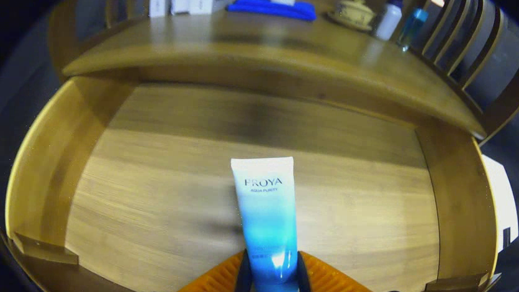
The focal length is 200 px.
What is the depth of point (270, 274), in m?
0.110
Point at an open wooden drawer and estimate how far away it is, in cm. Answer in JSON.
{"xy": [149, 199], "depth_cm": 17.4}
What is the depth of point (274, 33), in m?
0.166
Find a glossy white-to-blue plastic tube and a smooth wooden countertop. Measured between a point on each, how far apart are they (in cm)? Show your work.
Glossy white-to-blue plastic tube: at (268, 223), depth ≈ 11.7 cm
Smooth wooden countertop: at (243, 55), depth ≈ 12.8 cm
Gap in the image plane ≈ 13.5 cm
Depth gap = 12.8 - 11.7 = 1.1 cm
Total distance = sqrt(gap in the image plane^2 + depth gap^2) = sqrt(13.5^2 + 1.1^2) = 13.5 cm
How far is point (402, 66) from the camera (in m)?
0.192
